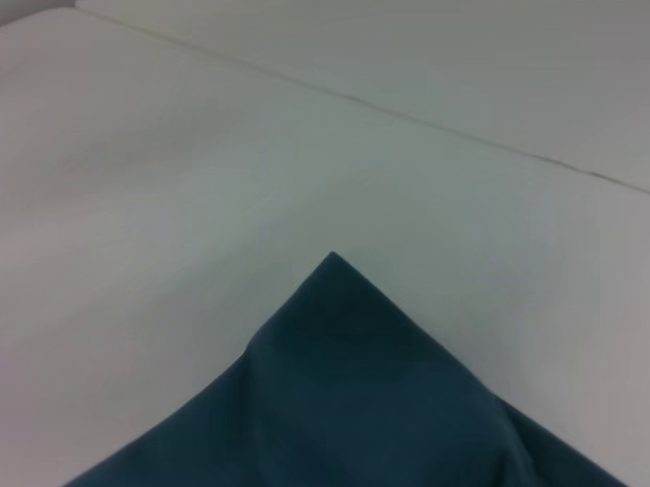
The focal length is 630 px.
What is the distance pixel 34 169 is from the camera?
0.423 meters

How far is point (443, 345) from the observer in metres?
0.265

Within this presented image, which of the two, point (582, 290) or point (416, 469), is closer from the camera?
point (416, 469)

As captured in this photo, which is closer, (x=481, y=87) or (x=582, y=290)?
(x=582, y=290)

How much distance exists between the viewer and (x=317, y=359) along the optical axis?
25.6 centimetres

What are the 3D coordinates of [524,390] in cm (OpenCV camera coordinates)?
(7.7, 5.6, 24.5)

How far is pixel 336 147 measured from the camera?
1.299 feet

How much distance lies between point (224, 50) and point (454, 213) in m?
0.288

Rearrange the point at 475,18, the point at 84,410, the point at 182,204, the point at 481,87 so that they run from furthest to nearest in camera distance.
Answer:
the point at 475,18
the point at 481,87
the point at 182,204
the point at 84,410

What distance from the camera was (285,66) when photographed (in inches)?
19.40

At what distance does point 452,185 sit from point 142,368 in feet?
0.615

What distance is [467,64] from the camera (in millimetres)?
456

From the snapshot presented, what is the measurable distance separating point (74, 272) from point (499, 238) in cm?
21.8

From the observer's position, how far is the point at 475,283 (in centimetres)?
29.2

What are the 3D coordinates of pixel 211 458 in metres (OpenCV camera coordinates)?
(-0.041, 0.078, 0.231)

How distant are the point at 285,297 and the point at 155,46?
34.9 cm

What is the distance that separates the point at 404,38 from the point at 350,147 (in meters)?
0.156

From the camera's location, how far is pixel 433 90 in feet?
1.427

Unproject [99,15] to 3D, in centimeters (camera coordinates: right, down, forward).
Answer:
(-22.2, -22.5, 63.6)

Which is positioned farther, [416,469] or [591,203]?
[591,203]

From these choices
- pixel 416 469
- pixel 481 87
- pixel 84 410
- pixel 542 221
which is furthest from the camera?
pixel 481 87

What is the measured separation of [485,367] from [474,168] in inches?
5.62

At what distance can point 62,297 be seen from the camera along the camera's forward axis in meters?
0.321
